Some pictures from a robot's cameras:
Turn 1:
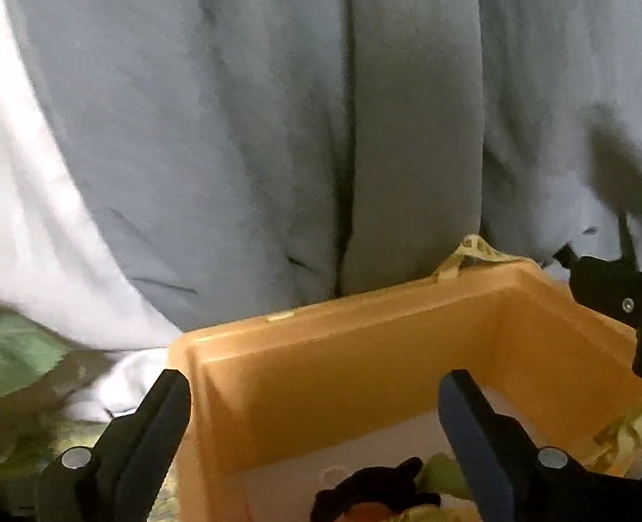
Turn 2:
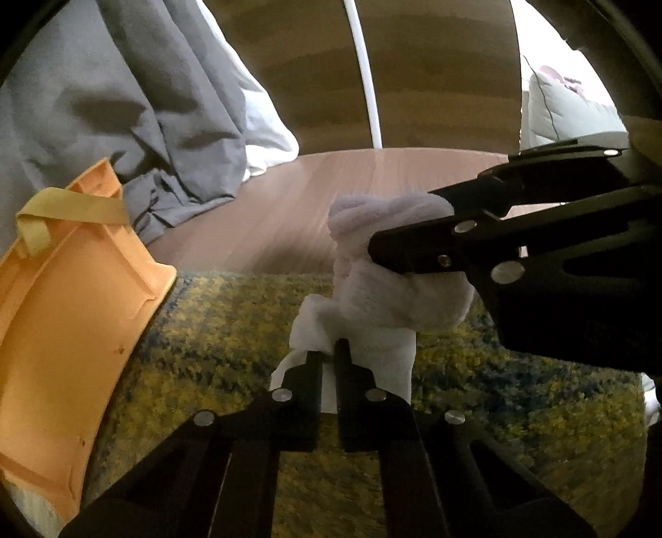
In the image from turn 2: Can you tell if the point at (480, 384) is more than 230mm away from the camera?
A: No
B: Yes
A
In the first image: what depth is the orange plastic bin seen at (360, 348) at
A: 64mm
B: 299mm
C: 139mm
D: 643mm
B
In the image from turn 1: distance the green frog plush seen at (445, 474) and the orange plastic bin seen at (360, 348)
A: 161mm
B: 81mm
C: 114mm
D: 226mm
C
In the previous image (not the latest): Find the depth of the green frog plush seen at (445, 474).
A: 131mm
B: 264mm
B
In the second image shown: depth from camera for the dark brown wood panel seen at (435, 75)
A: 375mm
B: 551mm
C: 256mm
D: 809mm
C
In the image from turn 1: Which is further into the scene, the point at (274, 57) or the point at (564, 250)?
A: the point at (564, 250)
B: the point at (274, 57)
A
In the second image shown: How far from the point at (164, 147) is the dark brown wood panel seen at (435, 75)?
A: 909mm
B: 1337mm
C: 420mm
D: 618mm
C
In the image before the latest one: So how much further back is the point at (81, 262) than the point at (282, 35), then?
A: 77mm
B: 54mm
A
